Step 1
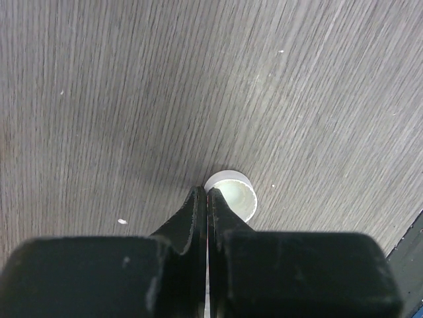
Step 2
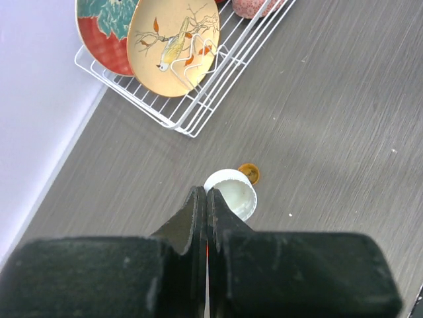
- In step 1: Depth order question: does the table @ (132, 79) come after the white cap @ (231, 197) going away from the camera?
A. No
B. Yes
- A
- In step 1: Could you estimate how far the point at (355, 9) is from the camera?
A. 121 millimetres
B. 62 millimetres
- A
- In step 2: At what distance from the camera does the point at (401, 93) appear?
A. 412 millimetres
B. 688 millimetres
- A
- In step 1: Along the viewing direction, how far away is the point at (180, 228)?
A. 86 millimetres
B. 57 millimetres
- A
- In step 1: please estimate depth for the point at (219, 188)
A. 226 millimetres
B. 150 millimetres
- B
